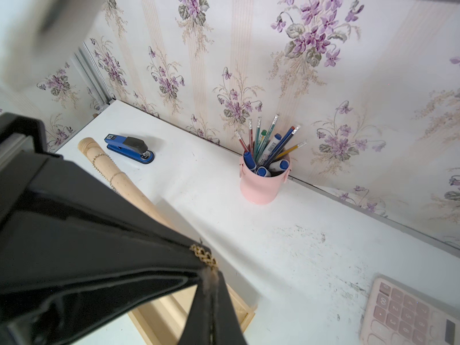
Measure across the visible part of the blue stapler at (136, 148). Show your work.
Physical size ≈ 15.0 cm
Opposite edges: (106, 136), (154, 156)
Apparent size = √((154 - 106)² + (156 - 136)²) = 52 px
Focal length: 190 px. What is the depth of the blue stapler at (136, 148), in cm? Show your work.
Distance = focal length × physical size / apparent size = 190 × 15.0 / 52 = 54.8 cm
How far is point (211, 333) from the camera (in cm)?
6.5
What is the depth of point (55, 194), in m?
0.064
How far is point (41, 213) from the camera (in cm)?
6.5
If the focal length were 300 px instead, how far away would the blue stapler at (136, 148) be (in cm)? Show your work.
Distance = focal length × physical size / apparent size = 300 × 15.0 / 52 = 86.5 cm
